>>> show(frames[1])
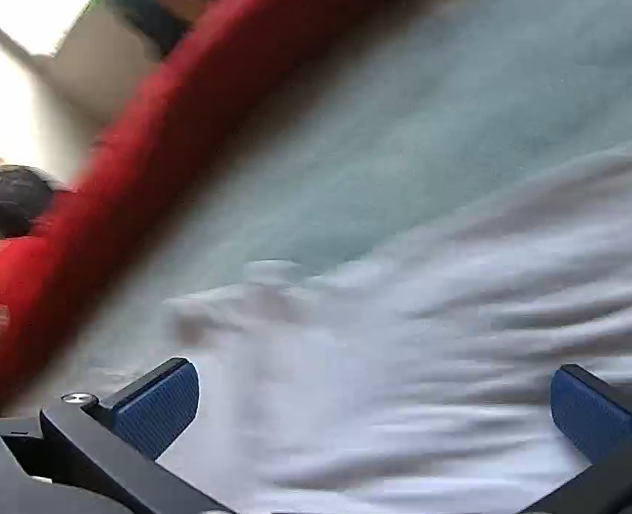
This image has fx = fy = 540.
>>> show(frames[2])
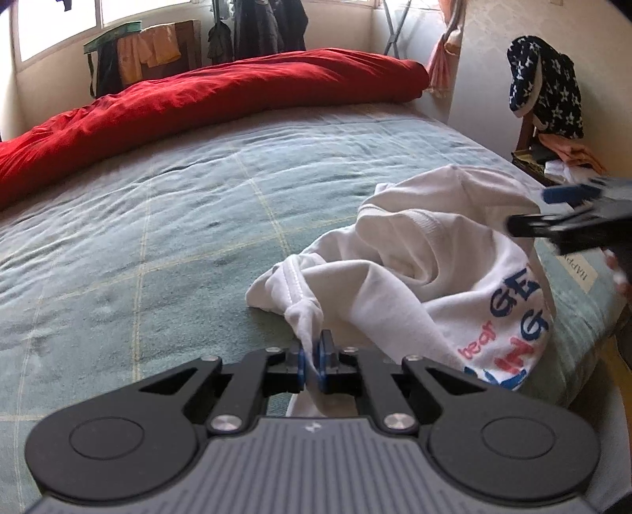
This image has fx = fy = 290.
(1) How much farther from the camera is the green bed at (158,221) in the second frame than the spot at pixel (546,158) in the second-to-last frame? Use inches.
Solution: 5.3 inches
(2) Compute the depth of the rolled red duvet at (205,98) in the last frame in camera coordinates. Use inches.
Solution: around 22.2 inches
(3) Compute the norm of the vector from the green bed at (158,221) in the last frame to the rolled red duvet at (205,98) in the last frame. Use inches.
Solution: around 15.5 inches
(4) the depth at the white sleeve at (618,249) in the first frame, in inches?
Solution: around 6.0 inches
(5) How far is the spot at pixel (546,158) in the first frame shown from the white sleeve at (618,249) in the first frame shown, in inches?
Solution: around 2.6 inches
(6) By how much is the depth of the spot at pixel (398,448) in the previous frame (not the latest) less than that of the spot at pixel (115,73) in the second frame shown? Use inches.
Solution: 38.0 inches
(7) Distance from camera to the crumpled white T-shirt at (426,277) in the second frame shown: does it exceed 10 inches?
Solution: nope
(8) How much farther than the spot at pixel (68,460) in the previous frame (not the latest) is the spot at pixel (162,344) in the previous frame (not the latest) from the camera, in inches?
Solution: around 14.2 inches
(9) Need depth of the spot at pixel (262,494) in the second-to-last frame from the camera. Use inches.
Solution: around 8.3 inches
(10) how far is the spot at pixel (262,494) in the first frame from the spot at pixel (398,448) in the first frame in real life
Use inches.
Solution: around 2.8 inches
